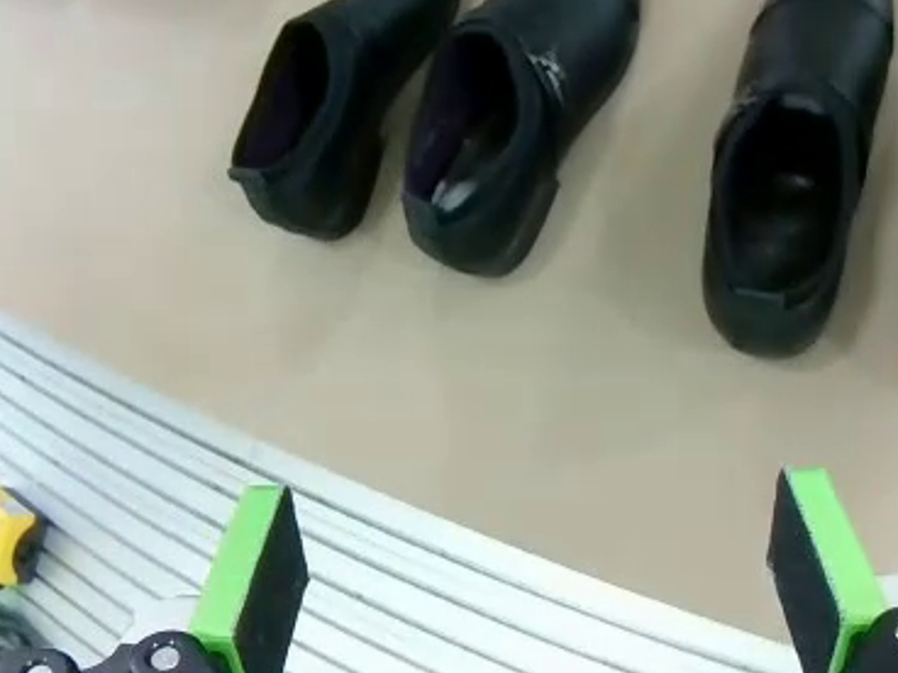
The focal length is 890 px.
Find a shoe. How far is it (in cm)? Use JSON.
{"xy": [796, 135], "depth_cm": 43.6}
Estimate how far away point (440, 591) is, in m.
0.639
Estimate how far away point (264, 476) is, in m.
0.712
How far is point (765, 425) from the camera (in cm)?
47.1
